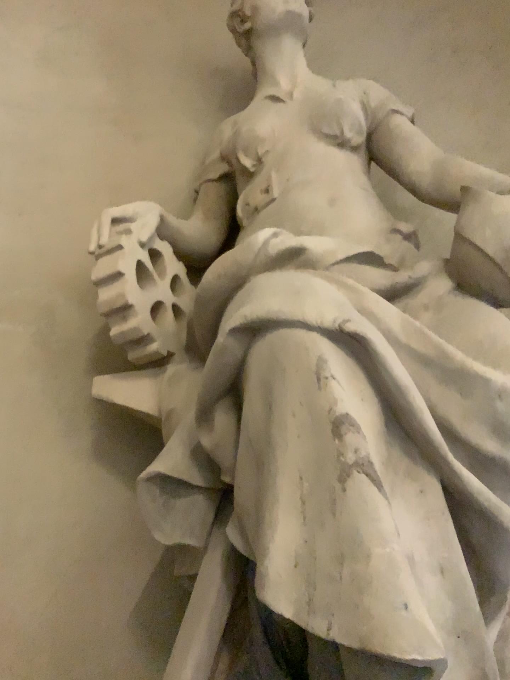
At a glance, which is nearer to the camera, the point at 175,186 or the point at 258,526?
the point at 258,526

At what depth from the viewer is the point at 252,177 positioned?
88.0 inches

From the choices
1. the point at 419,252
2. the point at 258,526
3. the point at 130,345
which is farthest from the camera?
the point at 419,252

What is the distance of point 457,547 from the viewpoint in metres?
1.23

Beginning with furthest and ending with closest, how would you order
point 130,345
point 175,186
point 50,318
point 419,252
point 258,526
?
point 175,186, point 50,318, point 419,252, point 130,345, point 258,526

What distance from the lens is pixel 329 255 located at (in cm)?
163

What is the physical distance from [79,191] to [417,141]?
1.44m

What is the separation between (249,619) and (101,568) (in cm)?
71

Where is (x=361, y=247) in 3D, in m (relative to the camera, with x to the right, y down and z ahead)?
(0.32, -0.27, 1.72)

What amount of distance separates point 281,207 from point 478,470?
3.78 ft

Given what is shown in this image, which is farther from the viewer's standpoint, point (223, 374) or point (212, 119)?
point (212, 119)

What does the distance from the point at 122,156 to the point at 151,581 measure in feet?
6.11

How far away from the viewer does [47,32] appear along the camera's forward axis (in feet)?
8.80

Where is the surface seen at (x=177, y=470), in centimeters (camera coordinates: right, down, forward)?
(-22, 37, 159)

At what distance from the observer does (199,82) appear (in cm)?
304

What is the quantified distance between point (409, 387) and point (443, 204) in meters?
1.09

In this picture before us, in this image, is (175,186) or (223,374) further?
(175,186)

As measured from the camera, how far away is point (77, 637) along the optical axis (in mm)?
1959

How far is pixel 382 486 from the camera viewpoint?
3.38ft

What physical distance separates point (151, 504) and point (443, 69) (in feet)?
8.97

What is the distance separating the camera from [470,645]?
4.00ft

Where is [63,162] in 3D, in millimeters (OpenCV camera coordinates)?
(-846, -775, 2518)

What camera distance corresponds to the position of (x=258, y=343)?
126cm
